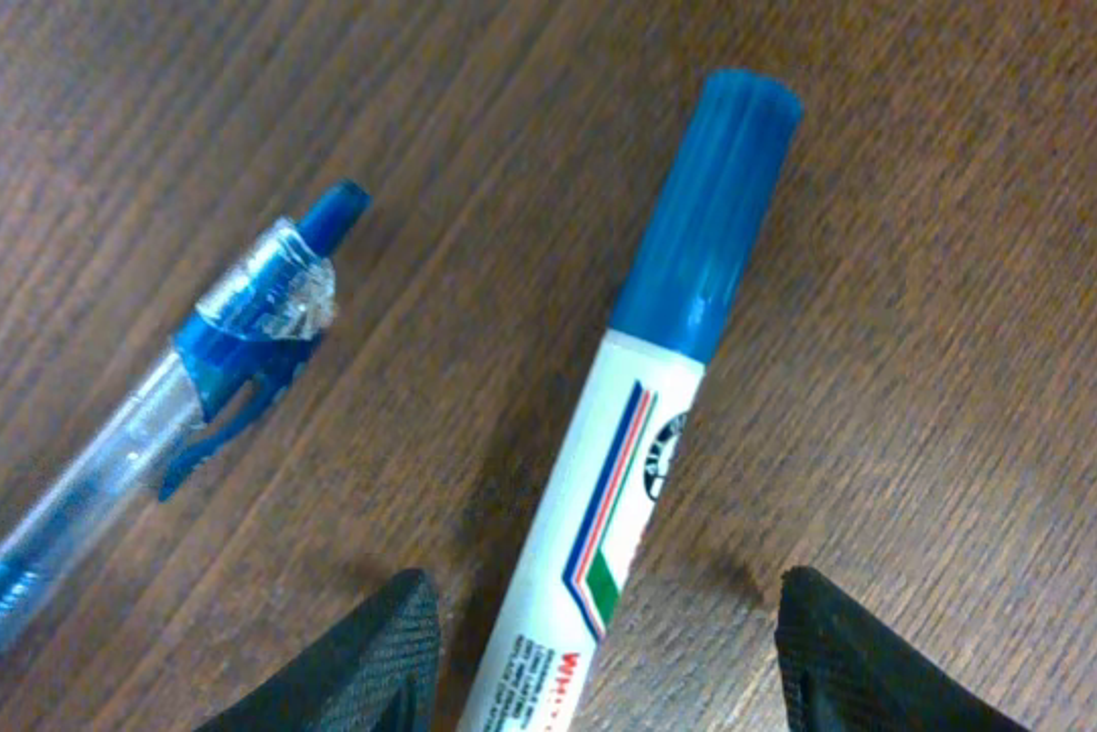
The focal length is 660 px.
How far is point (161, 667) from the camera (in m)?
0.106
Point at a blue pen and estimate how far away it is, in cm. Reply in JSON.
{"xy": [244, 342], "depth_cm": 9.5}
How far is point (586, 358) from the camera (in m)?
0.103
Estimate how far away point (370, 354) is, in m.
0.104
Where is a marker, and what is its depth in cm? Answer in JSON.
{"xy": [657, 352], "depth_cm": 8.9}
